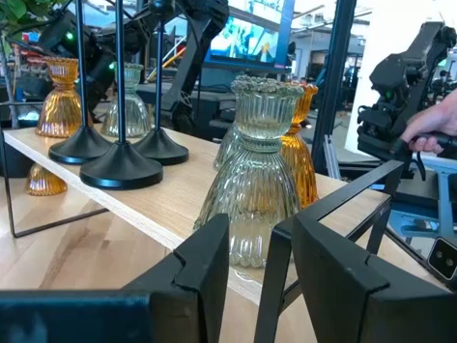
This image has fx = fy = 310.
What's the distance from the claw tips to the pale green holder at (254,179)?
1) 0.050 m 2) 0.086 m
1) 0.050 m
